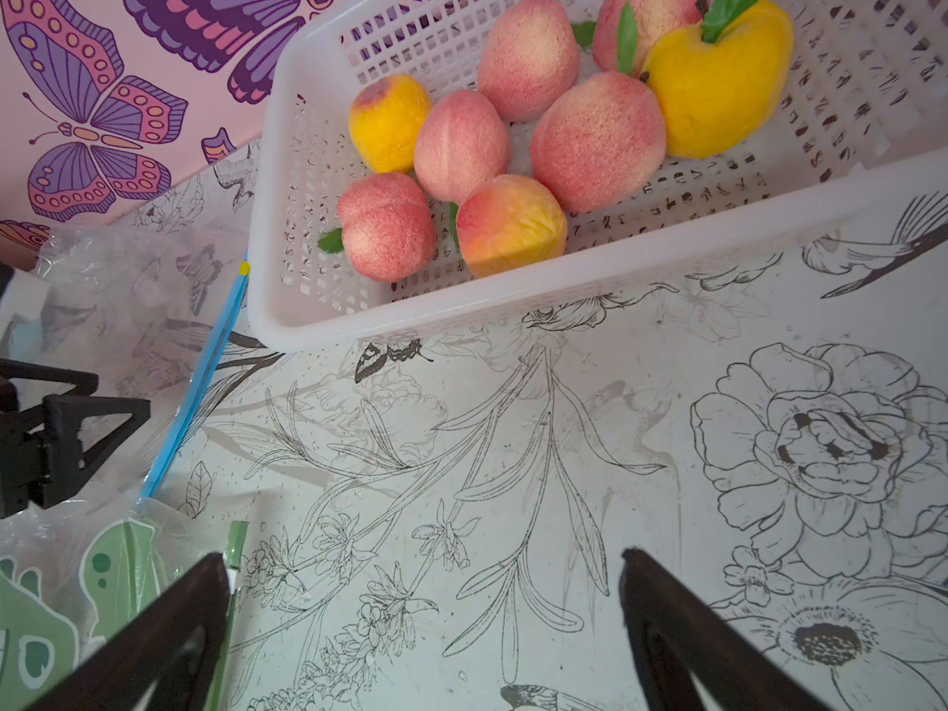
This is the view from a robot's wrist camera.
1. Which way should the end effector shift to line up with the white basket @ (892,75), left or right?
I'd say right.
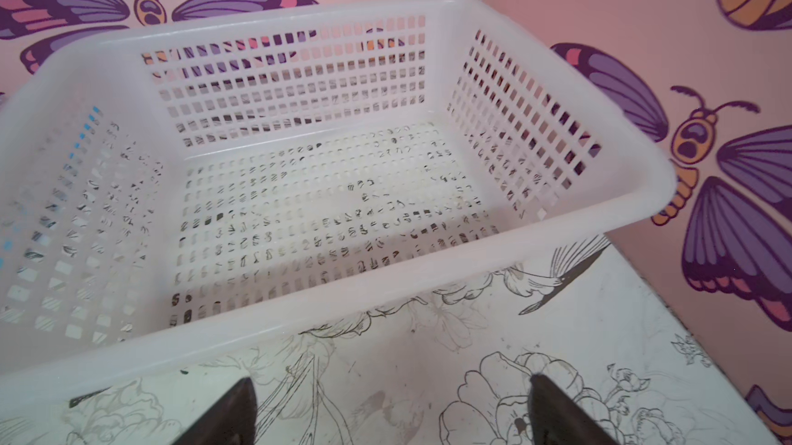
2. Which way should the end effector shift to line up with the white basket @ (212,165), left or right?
I'd say left.
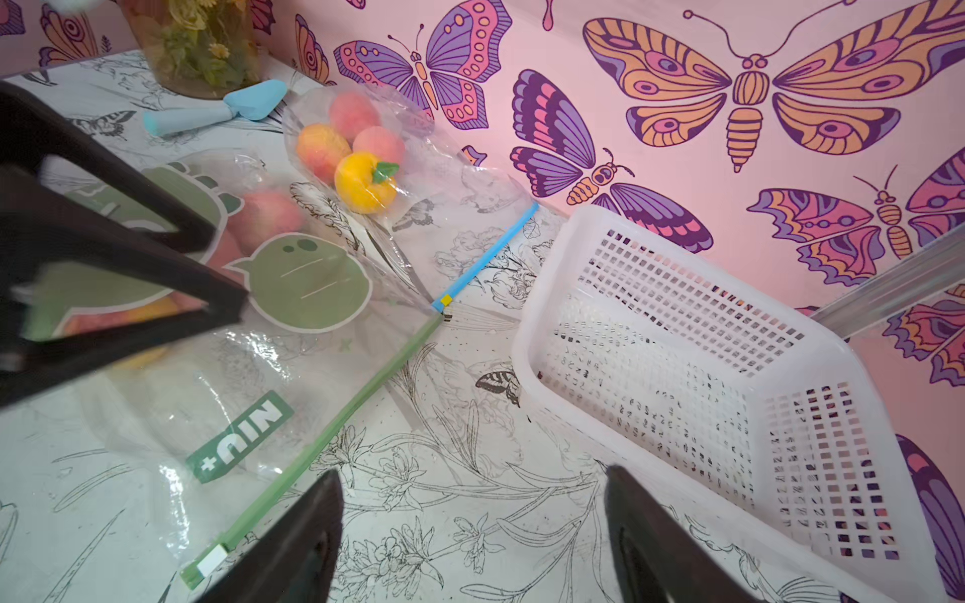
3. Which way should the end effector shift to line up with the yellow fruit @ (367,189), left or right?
I'd say left.
